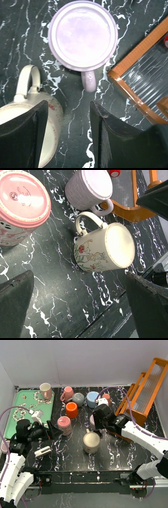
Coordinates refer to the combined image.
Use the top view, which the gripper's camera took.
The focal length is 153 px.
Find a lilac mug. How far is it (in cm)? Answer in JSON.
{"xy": [83, 35], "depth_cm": 21.9}
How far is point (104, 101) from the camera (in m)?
0.32
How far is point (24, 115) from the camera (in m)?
0.10
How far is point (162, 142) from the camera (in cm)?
3.3
